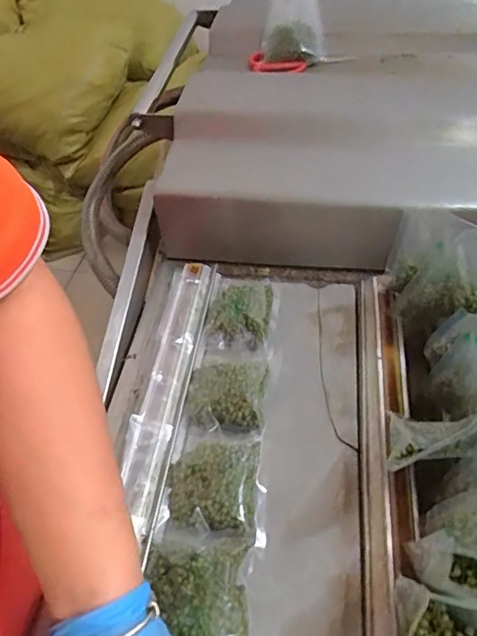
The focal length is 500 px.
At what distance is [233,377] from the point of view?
497 millimetres

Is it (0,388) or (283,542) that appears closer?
(0,388)

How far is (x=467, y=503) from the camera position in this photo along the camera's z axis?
1.128 ft

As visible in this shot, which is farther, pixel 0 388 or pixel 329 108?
pixel 329 108

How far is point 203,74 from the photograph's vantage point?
877 millimetres

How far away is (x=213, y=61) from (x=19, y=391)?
0.760 meters

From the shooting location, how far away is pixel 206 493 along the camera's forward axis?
42.7 cm

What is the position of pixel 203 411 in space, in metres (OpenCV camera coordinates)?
(-0.034, 0.090, 0.486)

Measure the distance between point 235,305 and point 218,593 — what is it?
28.7cm

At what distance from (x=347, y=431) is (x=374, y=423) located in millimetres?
27

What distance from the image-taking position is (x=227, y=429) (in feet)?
1.558

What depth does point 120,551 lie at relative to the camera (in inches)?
11.66

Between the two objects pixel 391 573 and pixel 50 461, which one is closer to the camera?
pixel 50 461

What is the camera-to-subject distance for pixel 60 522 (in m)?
0.291

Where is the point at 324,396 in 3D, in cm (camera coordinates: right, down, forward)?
(8.7, 7.9, 50.7)

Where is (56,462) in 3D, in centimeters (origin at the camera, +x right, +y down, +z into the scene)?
(-10.7, 8.5, 29.6)

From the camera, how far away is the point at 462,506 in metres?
0.345

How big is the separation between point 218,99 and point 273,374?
1.936ft

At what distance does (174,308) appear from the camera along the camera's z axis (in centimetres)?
56.8

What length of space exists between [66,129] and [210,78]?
1.113m

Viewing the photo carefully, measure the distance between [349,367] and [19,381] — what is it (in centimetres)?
34.1

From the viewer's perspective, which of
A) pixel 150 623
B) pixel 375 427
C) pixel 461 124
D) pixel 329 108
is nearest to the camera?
pixel 150 623

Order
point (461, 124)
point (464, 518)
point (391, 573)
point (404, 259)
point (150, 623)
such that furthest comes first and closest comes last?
point (461, 124)
point (404, 259)
point (391, 573)
point (464, 518)
point (150, 623)
